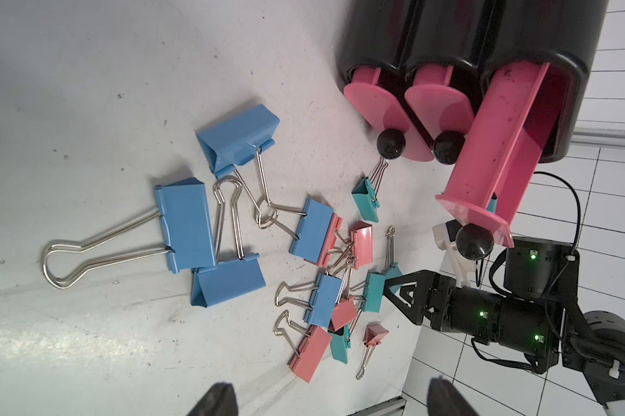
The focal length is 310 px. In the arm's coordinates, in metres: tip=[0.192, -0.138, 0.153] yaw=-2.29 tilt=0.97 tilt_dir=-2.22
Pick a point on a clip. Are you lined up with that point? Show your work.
Clip: at (231, 141)
Where the gripper would land if lowered vertically: (110, 256)
Error right in the image ≈ 0.074 m
Error up in the image ≈ 0.048 m
Image right, in the arm's axes = (cos(yaw), sin(yaw)) = (cos(-2.29), sin(-2.29)) = (-0.659, -0.752)
Image up, in the arm's axes = (-sin(yaw), cos(yaw)) = (0.752, -0.659)
Move = error right * image right + error up * image up = 0.074 * (-0.659, -0.752) + 0.048 * (0.752, -0.659) = (-0.013, -0.087) m
Target = tip + move = (0.192, -0.138) + (-0.013, -0.087) = (0.179, -0.225) m
Distance to move = sqrt((-0.013)^2 + (-0.087)^2) = 0.088 m
Lined up (within 0.02 m)? 0.088 >= 0.02, so no
